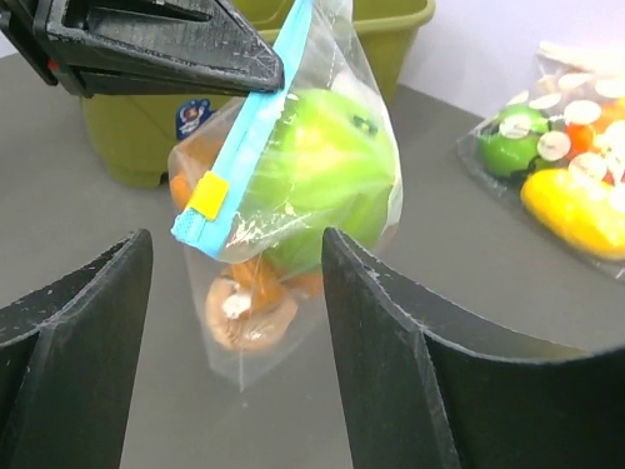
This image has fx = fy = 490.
sideways alignment to the green fruit at (x=334, y=165) (millimetres; count right as positive) ... 35
the blue zip strip at (x=261, y=131) horizontal offset from tool tip (millimetres; use signs: + is right) ... 8
the blue zip strip at (x=261, y=131) depth along approach from the fingertips (millimetres) ... 41
